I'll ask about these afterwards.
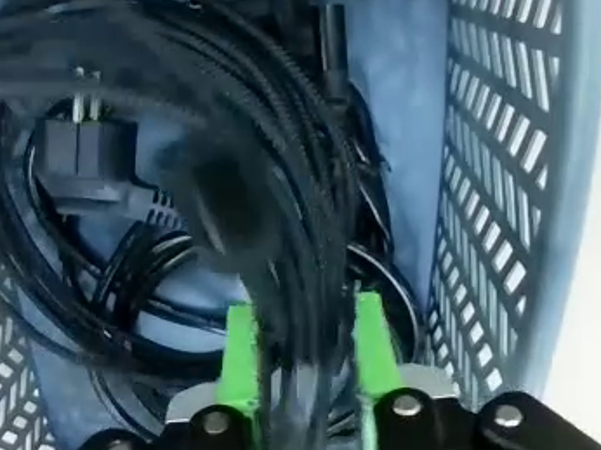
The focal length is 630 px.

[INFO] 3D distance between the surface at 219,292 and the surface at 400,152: 105 mm.
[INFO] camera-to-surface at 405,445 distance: 99 mm.
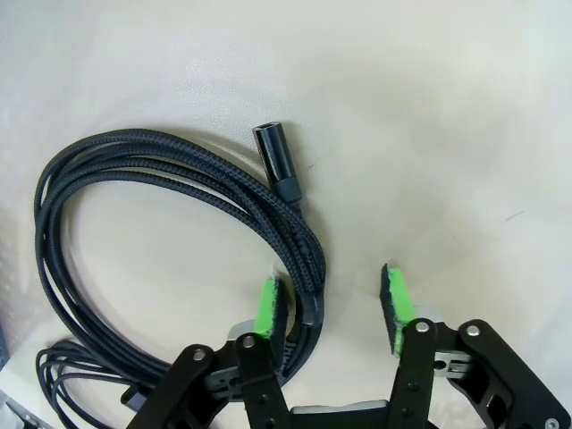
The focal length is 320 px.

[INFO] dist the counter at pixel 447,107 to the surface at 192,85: 107 mm.
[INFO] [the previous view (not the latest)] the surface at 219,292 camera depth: 289 mm.
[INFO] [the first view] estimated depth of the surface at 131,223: 272 mm.
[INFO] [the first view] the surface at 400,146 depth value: 254 mm.
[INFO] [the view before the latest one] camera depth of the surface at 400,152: 255 mm.
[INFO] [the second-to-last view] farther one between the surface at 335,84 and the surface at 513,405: The surface at 335,84.
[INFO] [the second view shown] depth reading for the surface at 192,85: 124 mm.
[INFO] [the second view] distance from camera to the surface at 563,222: 133 mm.
